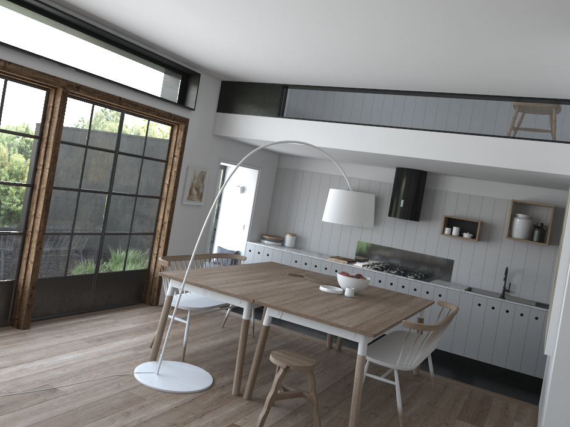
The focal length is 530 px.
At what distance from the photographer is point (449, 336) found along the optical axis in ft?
21.8

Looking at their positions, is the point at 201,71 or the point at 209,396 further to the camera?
the point at 201,71

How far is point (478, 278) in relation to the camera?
7.05m

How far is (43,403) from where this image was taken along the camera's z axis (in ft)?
11.1

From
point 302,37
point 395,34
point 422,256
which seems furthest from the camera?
point 422,256

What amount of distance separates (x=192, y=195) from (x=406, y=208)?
9.19 feet

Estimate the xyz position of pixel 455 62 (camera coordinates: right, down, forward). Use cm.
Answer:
(138, -123, 434)

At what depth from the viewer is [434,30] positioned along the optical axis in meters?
3.64

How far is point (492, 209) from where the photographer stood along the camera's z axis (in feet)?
23.0

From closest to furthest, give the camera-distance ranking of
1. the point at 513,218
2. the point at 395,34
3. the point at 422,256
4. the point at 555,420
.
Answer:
the point at 555,420
the point at 395,34
the point at 513,218
the point at 422,256

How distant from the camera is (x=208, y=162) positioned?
6.71 metres

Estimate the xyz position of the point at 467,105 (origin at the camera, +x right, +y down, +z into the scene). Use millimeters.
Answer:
(1839, -1097, 5421)

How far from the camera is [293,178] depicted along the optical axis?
8.28m

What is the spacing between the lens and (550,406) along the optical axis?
11.1ft

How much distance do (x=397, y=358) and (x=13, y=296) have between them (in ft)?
10.9

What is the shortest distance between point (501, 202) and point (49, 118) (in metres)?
5.46

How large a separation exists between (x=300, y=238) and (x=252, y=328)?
2.68 metres

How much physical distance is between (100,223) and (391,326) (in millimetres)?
3154

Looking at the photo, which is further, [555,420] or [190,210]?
[190,210]

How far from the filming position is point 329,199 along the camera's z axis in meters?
4.62

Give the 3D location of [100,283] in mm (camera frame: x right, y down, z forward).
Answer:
(-1963, 741, 5597)

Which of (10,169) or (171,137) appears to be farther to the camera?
(171,137)

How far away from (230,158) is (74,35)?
2861 millimetres
